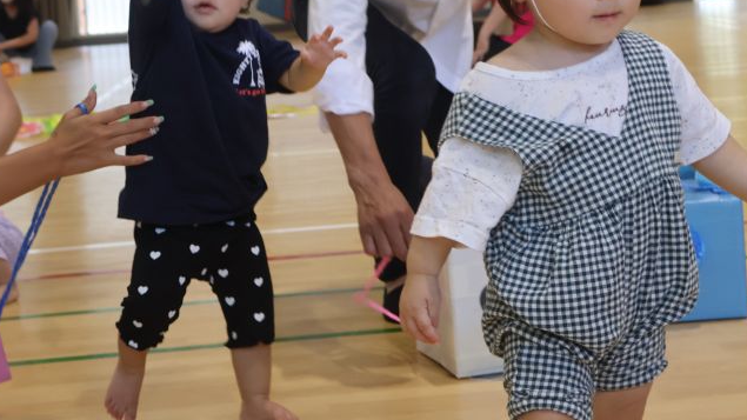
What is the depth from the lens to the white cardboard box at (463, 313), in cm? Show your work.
Edges: (453, 248), (476, 378)
Physical span parallel to the image plane ≈ 25.1 cm
Span in pixels = √((476 − 453)² + (378 − 248)²) = 132 px
Focal length ≈ 1390 px
Distance from the camera = focal length × physical span / span in pixels = 1390 × 25.1 / 132 = 264.3 cm
